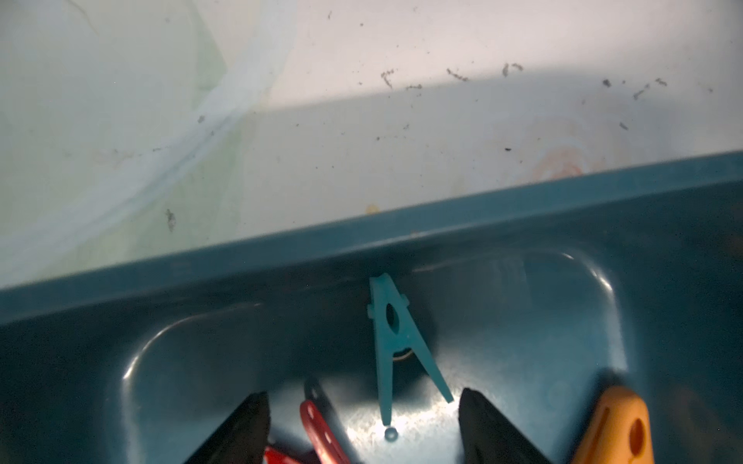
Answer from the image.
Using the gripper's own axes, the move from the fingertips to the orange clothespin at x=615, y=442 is 10.1cm right, 2.4cm down and 0.3cm back.
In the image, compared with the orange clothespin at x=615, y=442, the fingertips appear higher.
